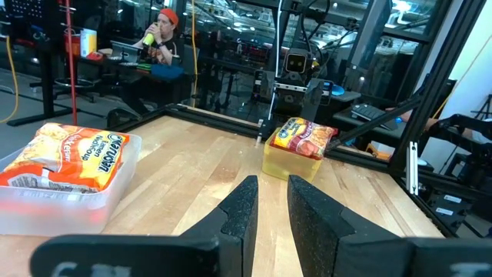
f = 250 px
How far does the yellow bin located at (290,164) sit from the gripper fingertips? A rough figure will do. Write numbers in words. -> forty-four centimetres
